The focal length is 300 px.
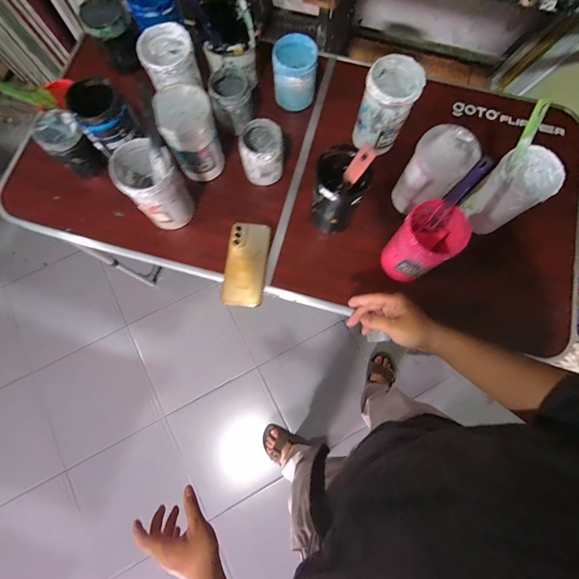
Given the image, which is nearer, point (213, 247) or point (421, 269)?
point (421, 269)

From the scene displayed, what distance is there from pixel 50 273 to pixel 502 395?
5.130 ft

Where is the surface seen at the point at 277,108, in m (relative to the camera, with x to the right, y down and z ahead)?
(-0.027, -0.406, 0.676)

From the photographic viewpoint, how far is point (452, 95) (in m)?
0.673

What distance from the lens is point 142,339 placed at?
3.995ft

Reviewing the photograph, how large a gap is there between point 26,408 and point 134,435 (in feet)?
1.348

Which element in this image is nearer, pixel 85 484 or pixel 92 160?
pixel 92 160

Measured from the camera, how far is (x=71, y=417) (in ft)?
3.983

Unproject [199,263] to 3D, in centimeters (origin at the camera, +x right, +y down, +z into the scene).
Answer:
(-18.2, -5.3, 60.9)

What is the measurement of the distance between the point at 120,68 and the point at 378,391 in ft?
4.140

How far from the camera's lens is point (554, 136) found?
0.656 m

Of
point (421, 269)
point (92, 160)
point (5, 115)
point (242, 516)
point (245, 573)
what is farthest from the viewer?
point (5, 115)

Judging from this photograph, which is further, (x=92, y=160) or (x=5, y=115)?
(x=5, y=115)

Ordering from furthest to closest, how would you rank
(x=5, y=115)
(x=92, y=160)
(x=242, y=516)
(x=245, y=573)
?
(x=5, y=115) → (x=242, y=516) → (x=245, y=573) → (x=92, y=160)

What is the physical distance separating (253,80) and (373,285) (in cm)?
51.9

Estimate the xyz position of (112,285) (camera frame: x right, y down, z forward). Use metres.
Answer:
(-0.726, -0.017, 1.238)

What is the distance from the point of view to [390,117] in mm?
547

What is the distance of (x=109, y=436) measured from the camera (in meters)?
1.255

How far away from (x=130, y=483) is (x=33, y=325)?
77.3 cm

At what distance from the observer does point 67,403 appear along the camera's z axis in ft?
3.996

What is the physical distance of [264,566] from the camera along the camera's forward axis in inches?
43.00

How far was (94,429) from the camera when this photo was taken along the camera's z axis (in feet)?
4.046

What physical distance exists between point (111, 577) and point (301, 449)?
91.0 centimetres
